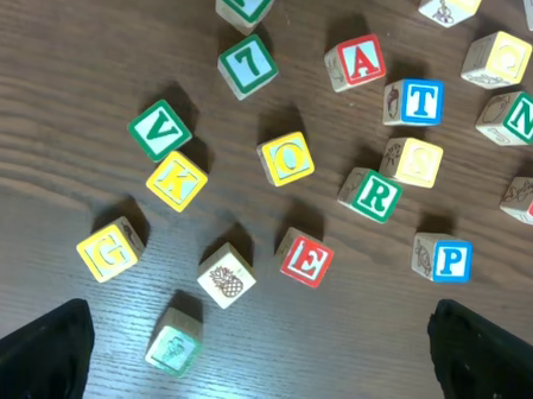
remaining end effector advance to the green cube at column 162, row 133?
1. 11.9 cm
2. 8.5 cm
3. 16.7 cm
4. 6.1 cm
3
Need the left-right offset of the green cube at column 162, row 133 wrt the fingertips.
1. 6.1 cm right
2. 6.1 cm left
2
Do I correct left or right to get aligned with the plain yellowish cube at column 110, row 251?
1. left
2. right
1
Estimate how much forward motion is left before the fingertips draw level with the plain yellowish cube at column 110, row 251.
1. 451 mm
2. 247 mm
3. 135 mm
3
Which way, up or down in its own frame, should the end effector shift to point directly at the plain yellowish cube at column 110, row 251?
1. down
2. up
1
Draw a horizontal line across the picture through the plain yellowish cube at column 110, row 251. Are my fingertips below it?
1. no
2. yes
2
